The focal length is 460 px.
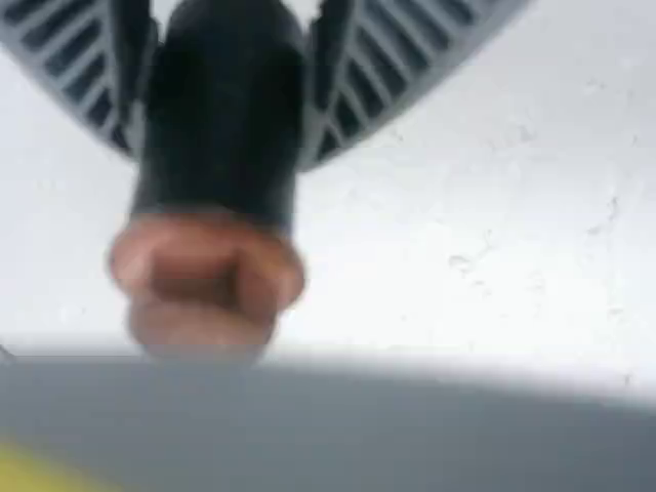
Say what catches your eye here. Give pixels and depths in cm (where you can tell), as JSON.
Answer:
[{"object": "bolt", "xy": [206, 282]}, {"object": "black sleeve", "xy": [220, 103], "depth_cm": 6.2}]

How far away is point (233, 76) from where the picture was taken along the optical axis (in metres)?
0.064

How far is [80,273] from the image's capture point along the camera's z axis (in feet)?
0.895

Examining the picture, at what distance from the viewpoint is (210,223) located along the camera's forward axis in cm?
5.5

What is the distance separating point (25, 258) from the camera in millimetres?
274

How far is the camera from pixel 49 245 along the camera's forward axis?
0.282 m
